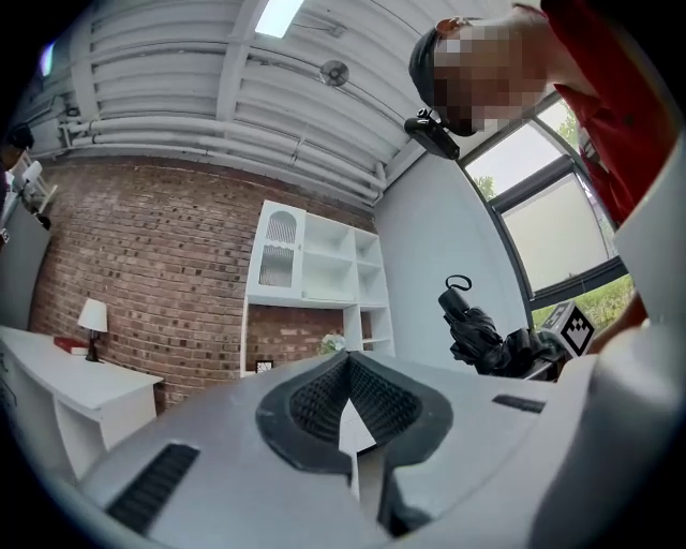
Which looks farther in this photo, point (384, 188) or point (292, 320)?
point (384, 188)

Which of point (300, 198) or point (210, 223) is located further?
point (300, 198)

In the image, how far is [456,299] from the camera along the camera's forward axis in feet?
0.79

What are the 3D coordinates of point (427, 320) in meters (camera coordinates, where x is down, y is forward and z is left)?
(0.408, 1.294, -0.717)

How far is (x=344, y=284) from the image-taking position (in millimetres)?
1281

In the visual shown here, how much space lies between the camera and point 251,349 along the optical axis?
0.94 m

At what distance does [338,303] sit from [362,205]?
1.51 meters

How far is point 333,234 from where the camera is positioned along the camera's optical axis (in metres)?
1.40

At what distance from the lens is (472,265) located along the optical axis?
3.417 ft

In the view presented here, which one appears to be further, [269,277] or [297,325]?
[297,325]

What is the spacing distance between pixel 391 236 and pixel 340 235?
0.71m

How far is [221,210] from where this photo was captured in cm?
111.8

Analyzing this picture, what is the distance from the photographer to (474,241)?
3.420ft

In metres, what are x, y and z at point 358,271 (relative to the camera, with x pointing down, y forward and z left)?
(-0.014, 1.419, -0.122)

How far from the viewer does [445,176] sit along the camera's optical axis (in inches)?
50.45

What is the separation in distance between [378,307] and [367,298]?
0.24 m

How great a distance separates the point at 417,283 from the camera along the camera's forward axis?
1439 millimetres

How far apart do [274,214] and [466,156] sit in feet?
6.68

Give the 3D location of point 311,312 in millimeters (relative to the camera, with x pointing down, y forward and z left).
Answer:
(312, 1251, 265)

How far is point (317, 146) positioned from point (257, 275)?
1618mm

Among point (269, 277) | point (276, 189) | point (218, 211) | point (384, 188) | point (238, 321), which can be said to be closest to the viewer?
point (269, 277)

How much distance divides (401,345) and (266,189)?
2.04 metres

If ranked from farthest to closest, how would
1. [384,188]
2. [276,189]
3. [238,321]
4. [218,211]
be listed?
1. [384,188]
2. [276,189]
3. [218,211]
4. [238,321]
